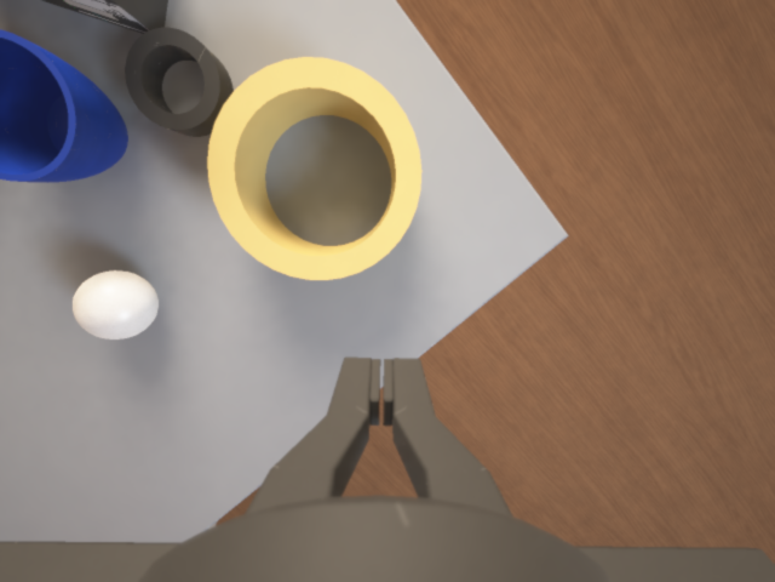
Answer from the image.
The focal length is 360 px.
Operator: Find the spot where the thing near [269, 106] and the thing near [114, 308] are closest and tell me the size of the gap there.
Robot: About 7.1 cm.
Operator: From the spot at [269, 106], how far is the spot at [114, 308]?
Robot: About 13.4 cm.
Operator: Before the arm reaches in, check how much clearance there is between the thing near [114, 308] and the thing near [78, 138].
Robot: About 4.9 cm.
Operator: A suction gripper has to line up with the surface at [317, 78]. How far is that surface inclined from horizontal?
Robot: About 0 degrees.
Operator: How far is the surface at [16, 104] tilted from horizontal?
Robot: About 75 degrees.
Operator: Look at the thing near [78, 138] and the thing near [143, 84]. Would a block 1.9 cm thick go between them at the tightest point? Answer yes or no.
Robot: No.
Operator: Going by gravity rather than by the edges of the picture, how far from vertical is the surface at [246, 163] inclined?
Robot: About 0 degrees.
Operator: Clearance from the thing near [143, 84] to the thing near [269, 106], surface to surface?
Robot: About 1.7 cm.
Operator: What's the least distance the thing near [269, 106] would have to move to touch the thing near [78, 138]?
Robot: About 5.6 cm.
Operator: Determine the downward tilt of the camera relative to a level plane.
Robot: About 77 degrees.
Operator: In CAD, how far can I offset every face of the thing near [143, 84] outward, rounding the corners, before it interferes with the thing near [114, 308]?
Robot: About 8.4 cm.
